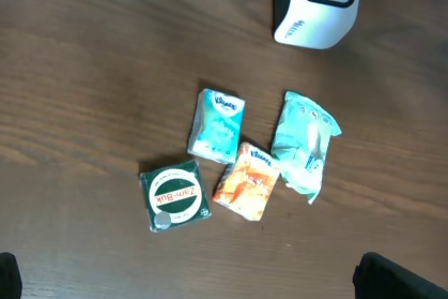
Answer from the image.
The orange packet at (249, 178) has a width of 5.2 centimetres.
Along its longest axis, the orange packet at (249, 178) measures 7.5 centimetres.
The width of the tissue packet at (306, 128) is 6.0 centimetres.
